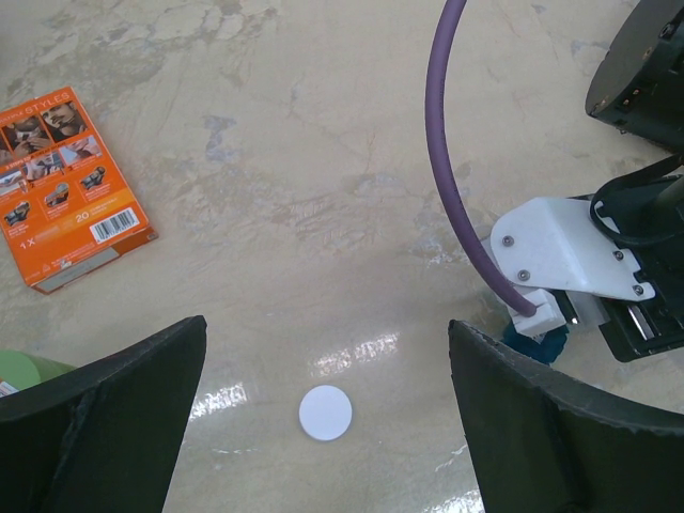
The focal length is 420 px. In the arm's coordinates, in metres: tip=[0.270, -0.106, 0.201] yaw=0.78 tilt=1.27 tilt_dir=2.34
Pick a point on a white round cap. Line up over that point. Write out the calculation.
White round cap: pixel (326, 406)
Going straight down, the gripper lands at: (326, 392)
Gap right in the picture ≈ 0.001 m
Gap up in the picture ≈ -0.009 m
Picture right, in the arm's axes = (cos(yaw), sin(yaw)) = (cos(0.78), sin(0.78)) = (0.711, 0.703)
Picture up, in the arm's axes = (-sin(yaw), cos(yaw)) = (-0.703, 0.711)
Move = gap right · picture right + gap up · picture up = 0.001 · (0.711, 0.703) + (-0.009) · (-0.703, 0.711) = (0.007, -0.006) m
Target = tip + move = (0.270, -0.106) + (0.007, -0.006) = (0.277, -0.112) m
Length of the move = √(0.007² + (-0.006)²) = 0.009 m
Already lined up (within 0.02 m)? 0.009 < 0.02, so yes
